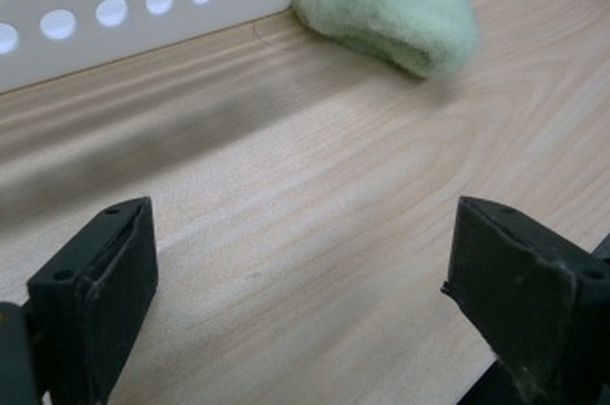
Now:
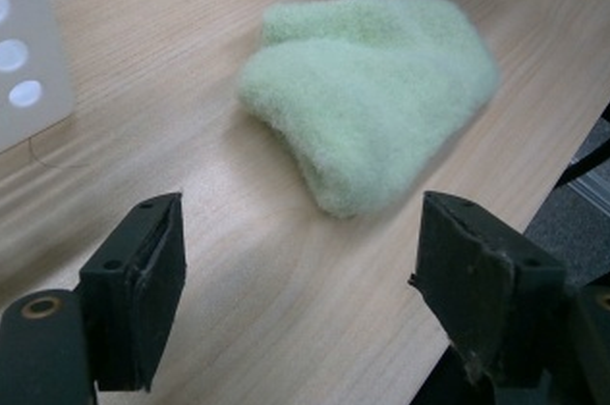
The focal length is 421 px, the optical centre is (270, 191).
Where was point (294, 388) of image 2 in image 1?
hidden
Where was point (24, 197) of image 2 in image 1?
[251, 62]
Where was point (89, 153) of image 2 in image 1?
[299, 42]
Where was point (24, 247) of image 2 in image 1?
[254, 97]
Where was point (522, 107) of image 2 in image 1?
out of view
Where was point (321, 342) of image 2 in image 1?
hidden
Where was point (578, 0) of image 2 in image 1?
out of view
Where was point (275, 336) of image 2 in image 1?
[451, 207]
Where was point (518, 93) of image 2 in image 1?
out of view
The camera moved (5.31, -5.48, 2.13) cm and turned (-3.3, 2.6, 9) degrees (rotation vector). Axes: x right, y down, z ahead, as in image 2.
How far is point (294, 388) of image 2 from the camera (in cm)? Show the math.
Same point in image 1: hidden, so can't triangulate
Estimated depth ~ 11.8 cm
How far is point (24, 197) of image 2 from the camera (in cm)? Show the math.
Same point in image 1: (251, 62)
Lens distortion: small
Corrected for the turn = (251, 62) rotated by (3.3, -2.6, -9) degrees = (209, 41)
Shift in x = 209 - 24 = 185 px
Pixels from centre = 209 - 270 = -61 px
Depth = (focal length * move right - pixels from centre * move ahead) / shift = (421 * 5.31 - (-61) * 2.13) / 185 = (2235.51 - (-129.93)) / 185 = 2365.44 / 185 = 12.8 cm
